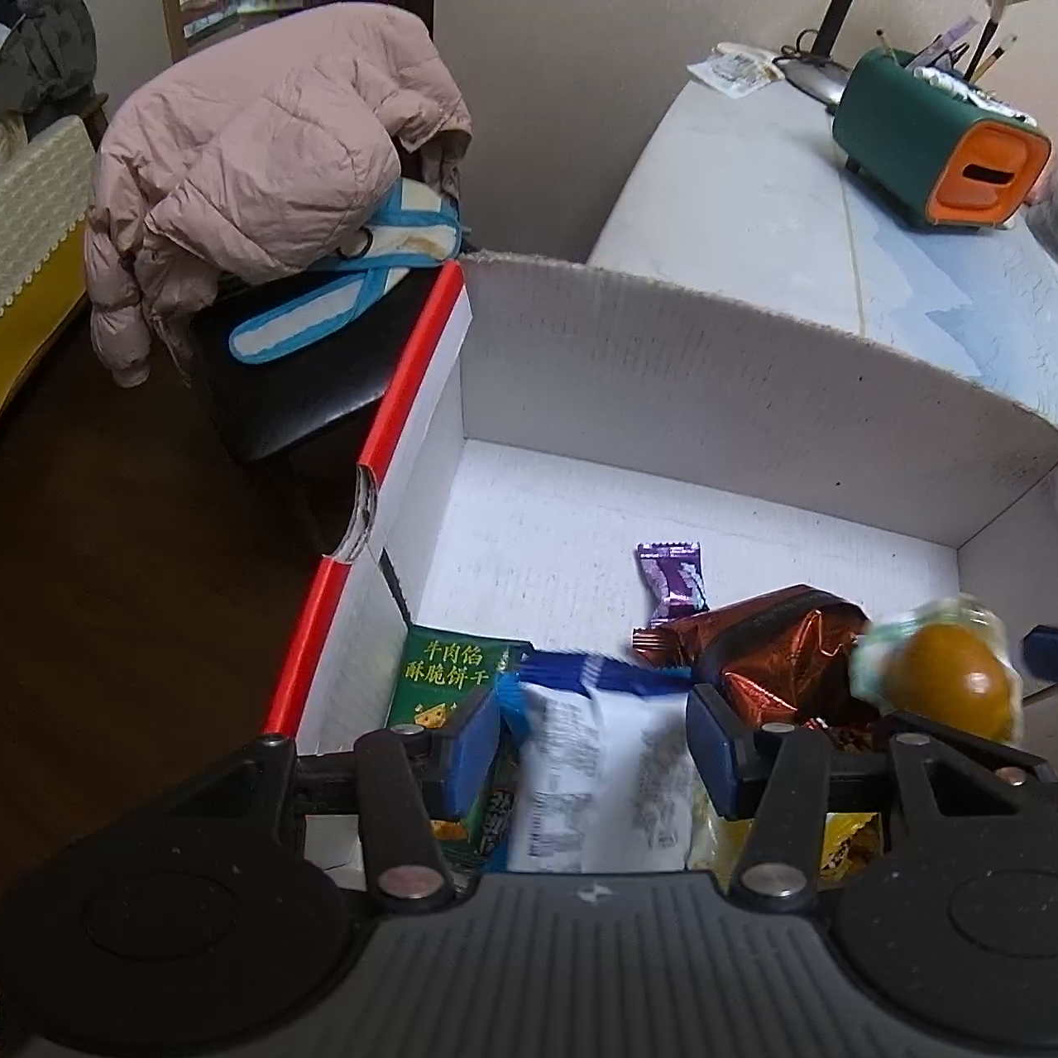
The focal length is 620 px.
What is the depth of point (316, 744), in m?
0.141
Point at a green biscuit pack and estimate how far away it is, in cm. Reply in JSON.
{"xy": [443, 675], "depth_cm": 21.8}
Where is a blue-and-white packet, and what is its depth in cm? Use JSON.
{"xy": [600, 778], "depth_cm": 15.0}
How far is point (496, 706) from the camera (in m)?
0.150
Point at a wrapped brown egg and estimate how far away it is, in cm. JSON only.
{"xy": [944, 679], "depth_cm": 15.3}
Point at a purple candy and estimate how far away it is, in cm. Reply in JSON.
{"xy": [671, 576], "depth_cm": 26.3}
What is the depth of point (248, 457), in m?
0.616
